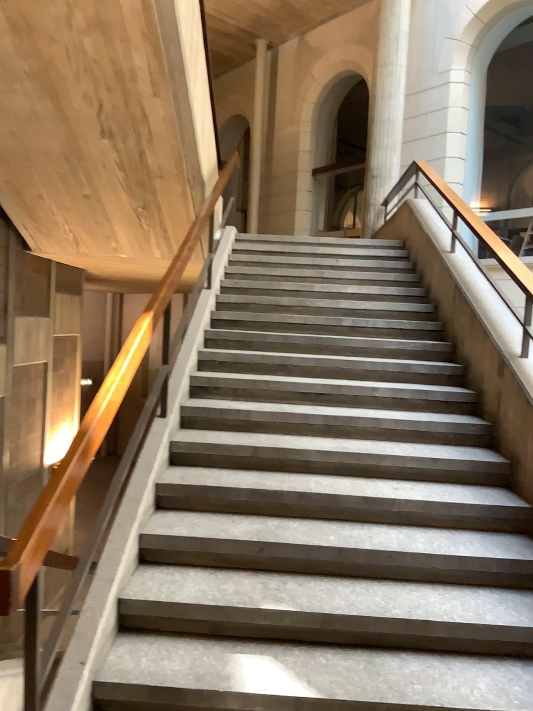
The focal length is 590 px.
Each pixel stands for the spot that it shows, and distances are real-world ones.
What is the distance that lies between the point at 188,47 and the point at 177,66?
0.16 meters

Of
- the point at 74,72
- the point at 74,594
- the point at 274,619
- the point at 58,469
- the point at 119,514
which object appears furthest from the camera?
the point at 74,72

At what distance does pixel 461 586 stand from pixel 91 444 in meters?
1.80

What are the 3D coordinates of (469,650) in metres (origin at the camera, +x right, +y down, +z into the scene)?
(0.84, 1.24, 2.44)

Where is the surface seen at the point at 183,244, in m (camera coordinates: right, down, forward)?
(-0.55, -0.69, 3.93)

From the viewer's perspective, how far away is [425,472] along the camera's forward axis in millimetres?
3391

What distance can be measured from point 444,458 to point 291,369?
1.27 metres

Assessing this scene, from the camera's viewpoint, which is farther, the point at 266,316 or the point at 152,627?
the point at 266,316

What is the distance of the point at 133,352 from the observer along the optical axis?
2.58 m

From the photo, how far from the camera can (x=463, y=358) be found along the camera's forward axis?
171 inches

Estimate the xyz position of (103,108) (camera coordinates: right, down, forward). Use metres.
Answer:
(-1.32, -1.94, 4.81)

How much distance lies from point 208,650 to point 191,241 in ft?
8.20

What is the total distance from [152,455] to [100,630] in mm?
852

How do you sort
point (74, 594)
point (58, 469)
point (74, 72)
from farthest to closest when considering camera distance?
1. point (74, 72)
2. point (74, 594)
3. point (58, 469)

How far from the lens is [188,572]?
2662 millimetres

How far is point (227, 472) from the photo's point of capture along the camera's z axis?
3.34 m

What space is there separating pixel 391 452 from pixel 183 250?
1.85 metres

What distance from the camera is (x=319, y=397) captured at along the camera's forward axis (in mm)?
4023

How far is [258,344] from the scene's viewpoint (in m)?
4.59

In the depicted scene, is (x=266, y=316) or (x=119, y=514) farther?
(x=266, y=316)

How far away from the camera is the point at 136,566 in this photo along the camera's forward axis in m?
2.66

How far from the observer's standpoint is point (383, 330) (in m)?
4.82
